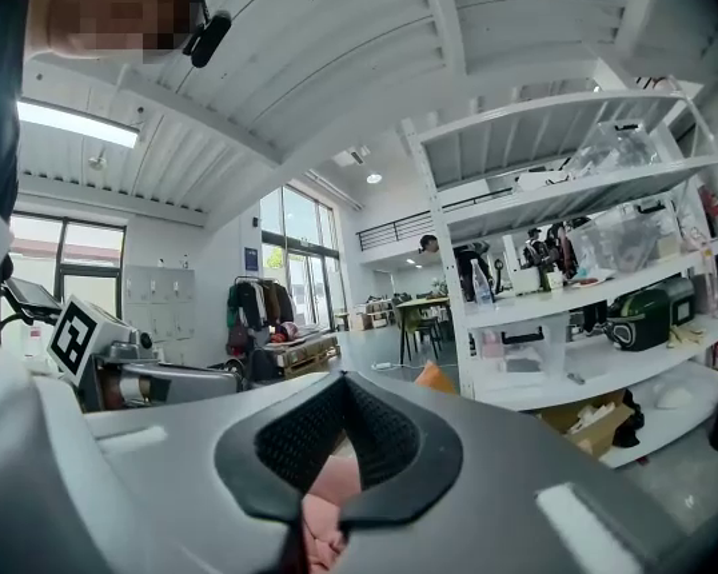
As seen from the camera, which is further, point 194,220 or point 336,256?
point 336,256

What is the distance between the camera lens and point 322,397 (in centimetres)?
8.6

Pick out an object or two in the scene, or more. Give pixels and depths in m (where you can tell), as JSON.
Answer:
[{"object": "cushion", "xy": [434, 374], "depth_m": 0.732}, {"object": "pink seat", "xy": [320, 526]}]

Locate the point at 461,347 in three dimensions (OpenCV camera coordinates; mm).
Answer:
(404, 242, 747)

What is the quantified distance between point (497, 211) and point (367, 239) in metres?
6.408

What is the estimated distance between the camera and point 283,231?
4618 mm

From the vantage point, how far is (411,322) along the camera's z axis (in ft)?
8.315

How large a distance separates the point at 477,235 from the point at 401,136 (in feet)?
15.010

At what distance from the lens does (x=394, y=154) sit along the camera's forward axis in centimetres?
502.5

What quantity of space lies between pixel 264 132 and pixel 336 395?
7.708 ft

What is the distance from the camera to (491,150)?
91.6 centimetres

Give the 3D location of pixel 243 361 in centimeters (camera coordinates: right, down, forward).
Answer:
(-163.3, 108.5, 255.9)

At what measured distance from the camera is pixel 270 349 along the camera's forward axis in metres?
2.619

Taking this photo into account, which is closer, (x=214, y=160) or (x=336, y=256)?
(x=214, y=160)

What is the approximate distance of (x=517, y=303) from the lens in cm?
75.1

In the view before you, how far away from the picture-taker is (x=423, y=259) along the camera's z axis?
652.4 cm

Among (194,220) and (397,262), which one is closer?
(194,220)

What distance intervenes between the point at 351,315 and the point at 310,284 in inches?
59.20
